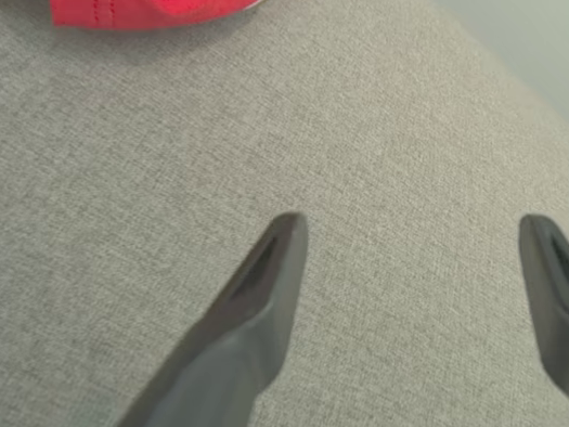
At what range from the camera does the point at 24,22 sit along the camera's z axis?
0.186 meters

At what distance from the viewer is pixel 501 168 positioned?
0.969 feet

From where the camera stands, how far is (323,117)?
0.768ft

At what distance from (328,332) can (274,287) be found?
0.112 m

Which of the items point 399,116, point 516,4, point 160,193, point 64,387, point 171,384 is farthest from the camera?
point 516,4

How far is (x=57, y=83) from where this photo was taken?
7.17 inches

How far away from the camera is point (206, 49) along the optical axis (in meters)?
0.218

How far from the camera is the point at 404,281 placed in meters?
0.214

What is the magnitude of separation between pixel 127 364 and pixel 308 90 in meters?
0.135

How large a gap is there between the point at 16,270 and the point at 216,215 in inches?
2.33

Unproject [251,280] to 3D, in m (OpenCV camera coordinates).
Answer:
(-0.005, 0.010, 0.086)

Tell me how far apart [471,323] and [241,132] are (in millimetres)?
127

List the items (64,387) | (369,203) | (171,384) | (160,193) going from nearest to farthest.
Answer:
(171,384)
(64,387)
(160,193)
(369,203)

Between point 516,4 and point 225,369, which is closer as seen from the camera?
point 225,369

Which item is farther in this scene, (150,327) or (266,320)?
(150,327)

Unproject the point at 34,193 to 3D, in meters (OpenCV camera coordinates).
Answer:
(-0.070, -0.006, 0.166)

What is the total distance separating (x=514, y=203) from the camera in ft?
0.934

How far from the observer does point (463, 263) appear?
0.776 feet

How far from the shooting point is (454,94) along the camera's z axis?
1.022 feet

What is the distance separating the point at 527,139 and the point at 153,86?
25.5 cm

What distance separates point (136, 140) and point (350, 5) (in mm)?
168

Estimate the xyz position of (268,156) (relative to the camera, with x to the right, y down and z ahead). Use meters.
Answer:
(-0.006, -0.022, 0.208)

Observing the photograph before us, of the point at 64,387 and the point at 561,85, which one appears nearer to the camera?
the point at 64,387
